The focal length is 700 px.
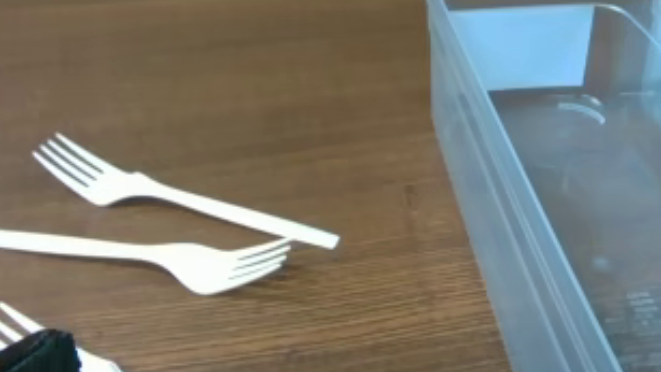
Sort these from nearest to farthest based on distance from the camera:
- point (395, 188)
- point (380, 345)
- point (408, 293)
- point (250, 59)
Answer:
1. point (380, 345)
2. point (408, 293)
3. point (395, 188)
4. point (250, 59)

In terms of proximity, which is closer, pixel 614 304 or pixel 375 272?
pixel 614 304

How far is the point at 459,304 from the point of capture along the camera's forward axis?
312 millimetres

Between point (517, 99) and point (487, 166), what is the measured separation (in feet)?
0.597

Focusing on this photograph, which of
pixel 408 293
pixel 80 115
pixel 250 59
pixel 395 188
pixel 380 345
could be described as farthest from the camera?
pixel 250 59

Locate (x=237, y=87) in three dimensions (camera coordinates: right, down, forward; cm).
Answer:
(-6.0, -6.6, 46.9)

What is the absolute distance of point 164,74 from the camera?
48.7 centimetres

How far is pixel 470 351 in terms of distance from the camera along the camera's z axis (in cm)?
29.2

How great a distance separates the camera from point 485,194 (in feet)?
0.919

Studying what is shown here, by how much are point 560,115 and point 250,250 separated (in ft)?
0.682

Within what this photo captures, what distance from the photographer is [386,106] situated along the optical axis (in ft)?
1.443

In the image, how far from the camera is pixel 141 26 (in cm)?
54.5

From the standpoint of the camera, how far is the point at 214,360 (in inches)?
11.82

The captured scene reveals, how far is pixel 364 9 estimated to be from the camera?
55.2 cm

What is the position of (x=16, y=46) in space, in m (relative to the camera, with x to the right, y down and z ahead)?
(-0.227, -0.103, 0.533)

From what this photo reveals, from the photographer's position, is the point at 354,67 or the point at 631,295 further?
the point at 354,67

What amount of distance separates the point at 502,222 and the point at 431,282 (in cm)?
8.0

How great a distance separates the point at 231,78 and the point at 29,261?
179mm

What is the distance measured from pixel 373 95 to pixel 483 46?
0.267 ft

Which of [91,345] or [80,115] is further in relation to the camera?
[80,115]

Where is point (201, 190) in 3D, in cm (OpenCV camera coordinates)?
(-6.8, 0.1, 38.8)

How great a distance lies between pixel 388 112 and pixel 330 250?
12.4 cm

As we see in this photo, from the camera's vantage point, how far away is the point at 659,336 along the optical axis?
288mm
